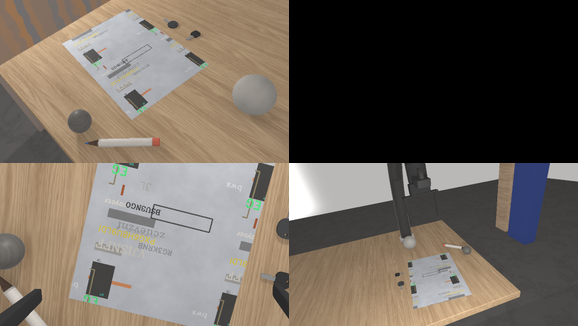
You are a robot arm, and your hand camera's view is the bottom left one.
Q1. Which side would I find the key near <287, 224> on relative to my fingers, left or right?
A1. right

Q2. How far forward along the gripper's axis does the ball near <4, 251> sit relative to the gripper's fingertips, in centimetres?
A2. 20.2 centimetres

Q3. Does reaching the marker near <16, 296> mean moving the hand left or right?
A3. left

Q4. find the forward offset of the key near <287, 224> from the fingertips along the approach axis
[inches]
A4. 9.3 inches

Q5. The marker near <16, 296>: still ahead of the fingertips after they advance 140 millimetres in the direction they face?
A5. yep

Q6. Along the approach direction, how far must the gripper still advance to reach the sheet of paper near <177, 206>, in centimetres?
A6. 24.1 centimetres

